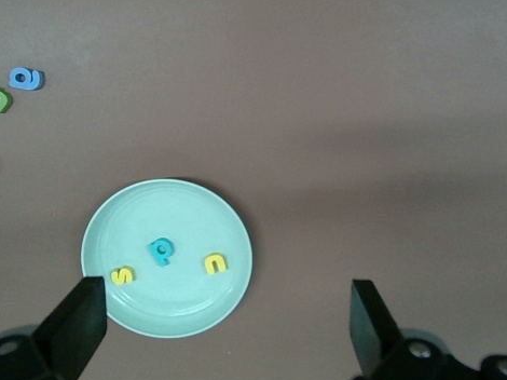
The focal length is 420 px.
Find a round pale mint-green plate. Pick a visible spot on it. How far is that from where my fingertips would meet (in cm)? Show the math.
Where the fingertips would meet: pixel (232, 288), depth ≈ 16.4 cm
Round pale mint-green plate: pixel (174, 299), depth ≈ 51.9 cm
Ahead = object depth - fingertip depth = 51.9 - 16.4 = 35.5 cm
Right of the fingertips ≈ -9.6 cm
Down from the fingertips ≈ 14.3 cm
Straight-line distance = √(ahead² + right² + down²) = √(35.5² + (-9.6)² + 14.3²) = 39.5 cm
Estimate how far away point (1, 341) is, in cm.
10.8
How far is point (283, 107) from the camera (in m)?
0.493
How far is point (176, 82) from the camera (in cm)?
48.4
